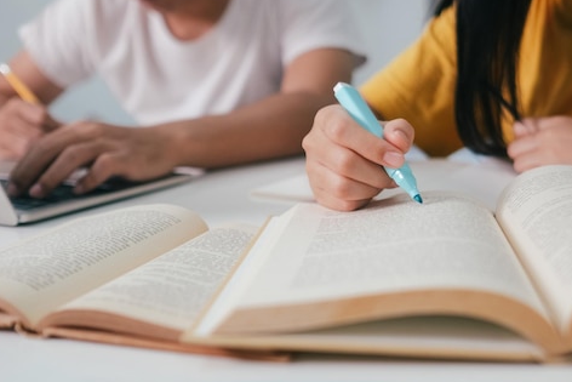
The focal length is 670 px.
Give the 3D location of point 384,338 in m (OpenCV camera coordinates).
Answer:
(0.05, 0.08, 0.34)

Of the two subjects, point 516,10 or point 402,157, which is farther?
point 516,10

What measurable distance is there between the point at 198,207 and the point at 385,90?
405mm

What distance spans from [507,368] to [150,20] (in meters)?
1.17

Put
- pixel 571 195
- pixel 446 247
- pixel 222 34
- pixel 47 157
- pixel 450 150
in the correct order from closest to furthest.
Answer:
1. pixel 446 247
2. pixel 571 195
3. pixel 47 157
4. pixel 450 150
5. pixel 222 34

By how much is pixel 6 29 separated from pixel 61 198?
1.71 meters

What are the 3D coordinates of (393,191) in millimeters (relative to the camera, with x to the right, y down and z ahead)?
(106, 0, 662)

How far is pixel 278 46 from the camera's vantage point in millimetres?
1305

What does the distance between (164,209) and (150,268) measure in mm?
180

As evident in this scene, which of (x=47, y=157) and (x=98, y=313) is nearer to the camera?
(x=98, y=313)

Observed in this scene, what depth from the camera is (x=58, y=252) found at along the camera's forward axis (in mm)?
491

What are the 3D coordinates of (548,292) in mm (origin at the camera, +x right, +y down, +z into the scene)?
(142, 55, 356)

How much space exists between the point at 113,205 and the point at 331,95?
1.48 feet

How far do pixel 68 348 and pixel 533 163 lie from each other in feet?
1.84

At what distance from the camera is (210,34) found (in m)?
1.31

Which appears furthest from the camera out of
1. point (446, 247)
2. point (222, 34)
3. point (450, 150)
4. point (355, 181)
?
point (222, 34)

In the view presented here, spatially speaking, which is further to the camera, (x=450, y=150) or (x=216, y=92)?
(x=216, y=92)

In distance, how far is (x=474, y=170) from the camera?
0.85 m

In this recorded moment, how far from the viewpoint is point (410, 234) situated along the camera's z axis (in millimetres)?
417

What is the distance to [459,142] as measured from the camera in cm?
109

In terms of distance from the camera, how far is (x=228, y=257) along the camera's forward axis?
18.6 inches

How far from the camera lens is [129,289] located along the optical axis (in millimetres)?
398

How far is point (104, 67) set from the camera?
1421mm
